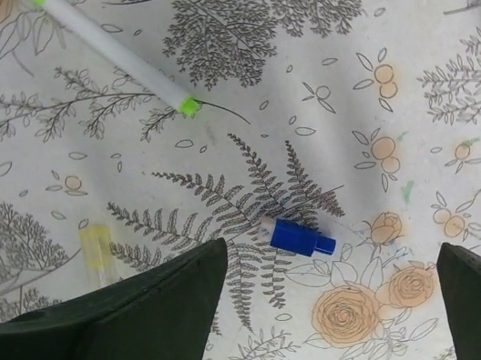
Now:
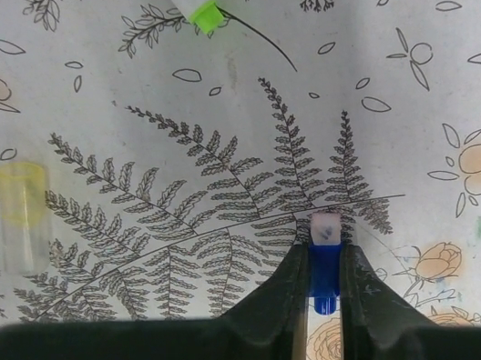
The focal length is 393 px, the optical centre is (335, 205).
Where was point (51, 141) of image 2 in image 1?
[108, 208]
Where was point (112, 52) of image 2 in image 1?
[137, 142]
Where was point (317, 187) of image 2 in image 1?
[284, 195]
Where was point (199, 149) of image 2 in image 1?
[201, 189]
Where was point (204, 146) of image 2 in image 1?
[204, 186]
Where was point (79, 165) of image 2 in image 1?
[128, 219]
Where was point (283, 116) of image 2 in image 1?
[249, 154]
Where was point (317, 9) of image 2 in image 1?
[252, 84]
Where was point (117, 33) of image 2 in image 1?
[138, 130]
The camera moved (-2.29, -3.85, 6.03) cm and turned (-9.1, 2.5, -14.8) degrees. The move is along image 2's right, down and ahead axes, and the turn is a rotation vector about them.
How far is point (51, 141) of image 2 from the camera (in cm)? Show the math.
In image 1: (108, 208)
Lens distortion: small
Corrected for the turn = (108, 208) rotated by (9.1, -2.5, 14.8) degrees = (94, 81)
Disparity in y = 81 - 141 = -60 px
Pixels from centre = 81 - 205 = -124 px
Depth = (focal length · move down - pixels from centre · move ahead) / disparity = (393 · (-3.85) - (-124) · 6.03) / (-60) = (-1513.05 - (-747.72)) / (-60) = -765.33 / (-60) = 12.8 cm
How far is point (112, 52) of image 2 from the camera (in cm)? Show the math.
In image 1: (137, 142)
Lens distortion: small
Corrected for the turn = (137, 142) rotated by (9.1, -2.5, 14.8) degrees = (137, 19)
Disparity in y = 19 - 52 = -33 px
Pixels from centre = 19 - 205 = -186 px
Depth = (focal length · move down - pixels from centre · move ahead) / disparity = (393 · (-3.85) - (-186) · 6.03) / (-33) = (-1513.05 - (-1121.58)) / (-33) = -391.47 / (-33) = 11.9 cm
